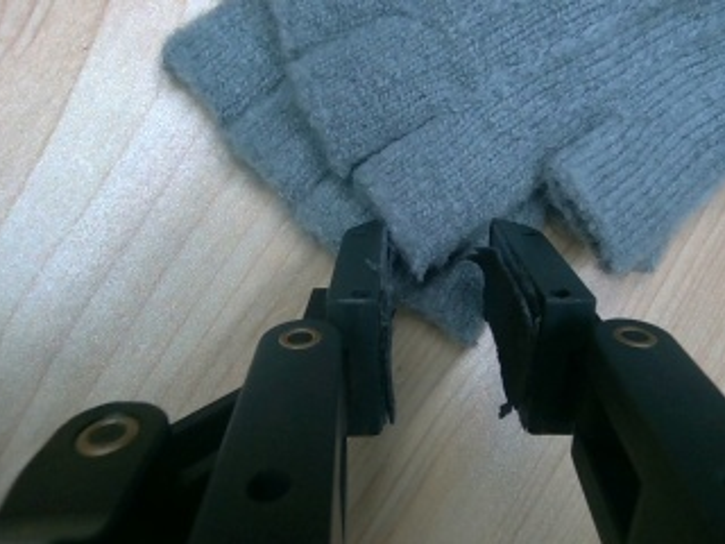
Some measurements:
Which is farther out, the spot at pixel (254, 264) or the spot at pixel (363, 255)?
the spot at pixel (254, 264)
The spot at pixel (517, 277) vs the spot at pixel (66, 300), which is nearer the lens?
That's the spot at pixel (517, 277).
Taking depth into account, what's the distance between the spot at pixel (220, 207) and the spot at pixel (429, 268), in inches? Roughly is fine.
~2 inches
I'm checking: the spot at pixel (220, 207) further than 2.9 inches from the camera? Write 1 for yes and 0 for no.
1
